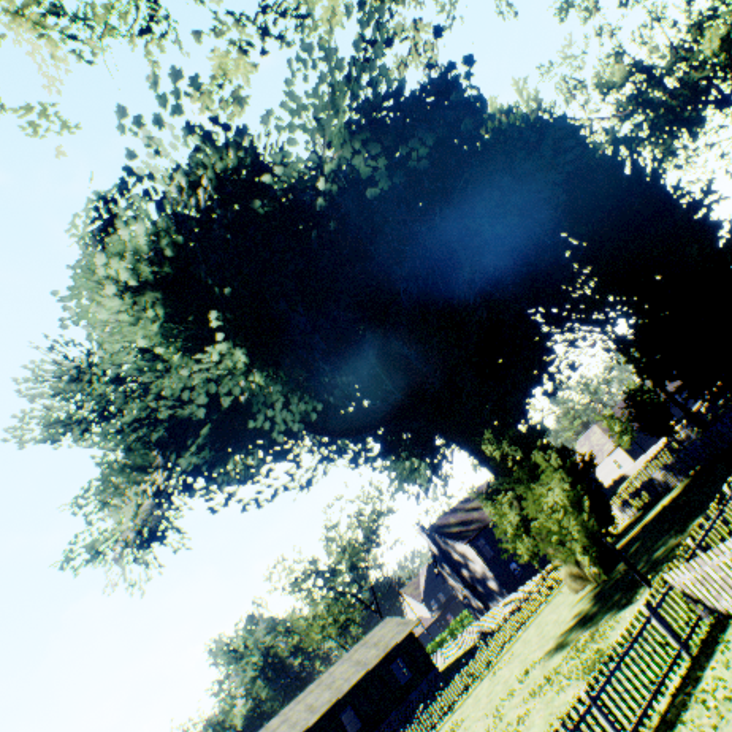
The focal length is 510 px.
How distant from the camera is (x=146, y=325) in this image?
21515 mm

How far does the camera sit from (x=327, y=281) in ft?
83.1

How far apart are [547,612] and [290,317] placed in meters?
23.4

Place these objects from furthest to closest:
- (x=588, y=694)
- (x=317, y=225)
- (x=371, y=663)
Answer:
(x=371, y=663) → (x=317, y=225) → (x=588, y=694)

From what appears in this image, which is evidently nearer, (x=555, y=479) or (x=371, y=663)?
(x=555, y=479)

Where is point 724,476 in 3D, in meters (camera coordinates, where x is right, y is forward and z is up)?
(16.99, 22.87, -5.10)

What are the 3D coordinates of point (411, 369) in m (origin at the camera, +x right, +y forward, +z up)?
(2.49, 26.86, -0.03)

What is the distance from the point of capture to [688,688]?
1007 cm

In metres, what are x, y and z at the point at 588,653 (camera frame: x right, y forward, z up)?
(7.52, 17.30, -9.47)

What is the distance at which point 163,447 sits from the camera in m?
31.5

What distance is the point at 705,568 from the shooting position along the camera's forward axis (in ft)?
35.5

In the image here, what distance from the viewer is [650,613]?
11.3 metres

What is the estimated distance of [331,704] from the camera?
4050 centimetres

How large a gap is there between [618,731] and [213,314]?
52.1 ft

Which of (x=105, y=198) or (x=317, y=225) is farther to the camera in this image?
(x=105, y=198)

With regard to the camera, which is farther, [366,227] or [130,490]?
[130,490]

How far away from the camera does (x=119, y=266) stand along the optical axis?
19819 mm

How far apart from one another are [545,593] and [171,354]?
2754cm

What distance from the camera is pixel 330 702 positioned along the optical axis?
134 feet

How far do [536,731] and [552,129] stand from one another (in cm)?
2966

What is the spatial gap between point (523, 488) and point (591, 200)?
722 inches

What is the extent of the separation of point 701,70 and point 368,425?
3087 cm

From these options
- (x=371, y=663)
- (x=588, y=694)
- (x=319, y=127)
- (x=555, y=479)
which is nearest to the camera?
(x=588, y=694)
